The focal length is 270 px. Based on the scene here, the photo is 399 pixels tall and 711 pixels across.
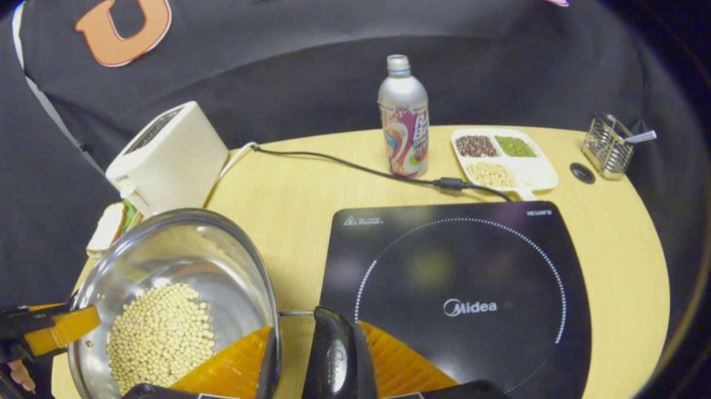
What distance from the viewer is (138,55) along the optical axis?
1.352 ft

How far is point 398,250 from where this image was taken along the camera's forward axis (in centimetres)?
26.4

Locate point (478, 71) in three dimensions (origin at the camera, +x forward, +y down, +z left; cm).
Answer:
(49.9, -32.9, -28.8)

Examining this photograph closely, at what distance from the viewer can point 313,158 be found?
49.0cm

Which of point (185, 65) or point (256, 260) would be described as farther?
point (185, 65)

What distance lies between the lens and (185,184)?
0.395 m

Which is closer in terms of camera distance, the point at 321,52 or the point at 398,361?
the point at 398,361

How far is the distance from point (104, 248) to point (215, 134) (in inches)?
14.44

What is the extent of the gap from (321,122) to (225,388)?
640 millimetres

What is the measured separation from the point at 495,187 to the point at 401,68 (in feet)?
0.700

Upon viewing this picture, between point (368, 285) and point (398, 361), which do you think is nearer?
point (398, 361)

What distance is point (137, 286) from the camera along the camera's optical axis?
211mm

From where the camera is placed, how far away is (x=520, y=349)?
165 millimetres

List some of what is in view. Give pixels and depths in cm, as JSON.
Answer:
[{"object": "bottle", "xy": [404, 119], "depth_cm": 32.7}, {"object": "divided snack tray", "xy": [504, 156], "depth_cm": 39.0}, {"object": "induction cooktop", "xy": [464, 302], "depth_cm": 21.2}, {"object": "steel pot", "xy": [174, 285], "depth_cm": 22.0}]

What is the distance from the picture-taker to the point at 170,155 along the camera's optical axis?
0.360 m

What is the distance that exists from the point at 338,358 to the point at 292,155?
45.8 centimetres

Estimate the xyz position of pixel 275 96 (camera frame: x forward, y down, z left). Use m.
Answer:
(0.574, -0.280, 0.177)

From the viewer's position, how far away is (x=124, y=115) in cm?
53.6
